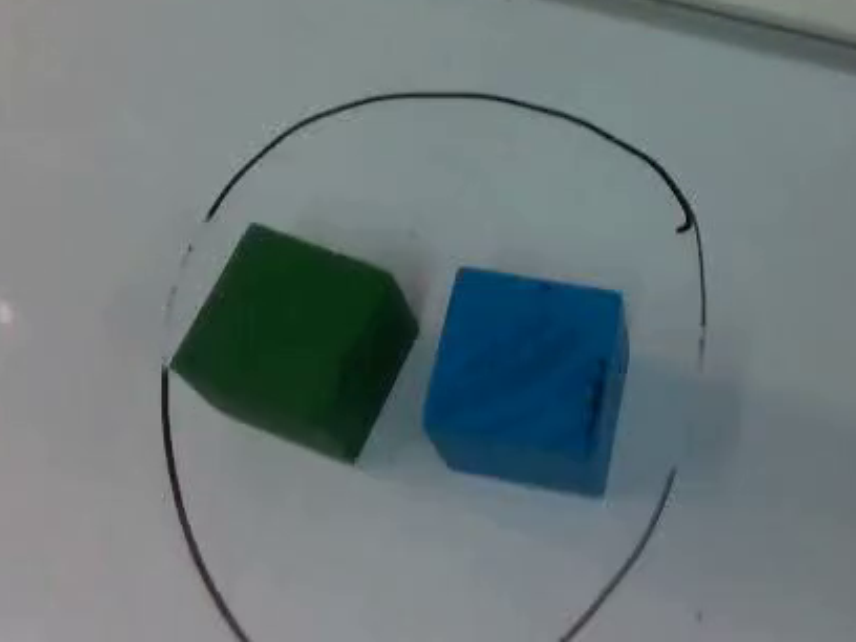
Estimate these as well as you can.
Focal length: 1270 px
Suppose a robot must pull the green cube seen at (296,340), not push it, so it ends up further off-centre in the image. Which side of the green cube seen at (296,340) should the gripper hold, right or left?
left
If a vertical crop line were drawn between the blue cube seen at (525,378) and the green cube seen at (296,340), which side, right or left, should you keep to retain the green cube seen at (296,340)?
left
